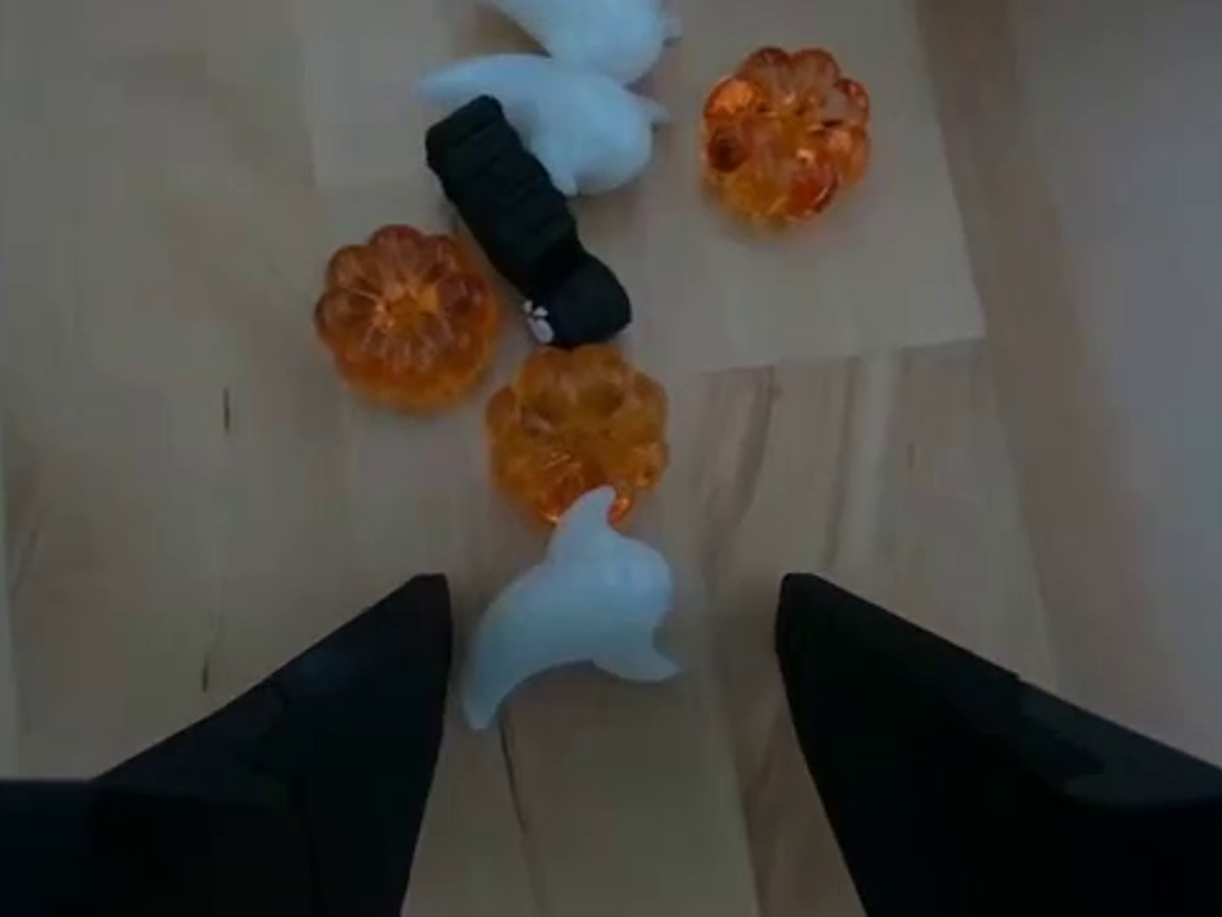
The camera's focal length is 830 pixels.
I'm curious, is the orange translucent pumpkin bead located at column 579, row 426 wider than 9 mm?
yes
Measured from the small white glossy ghost-shaped toy located at column 571, row 612, is the orange translucent pumpkin bead located at column 579, row 426 up or down in the camera frame?
up
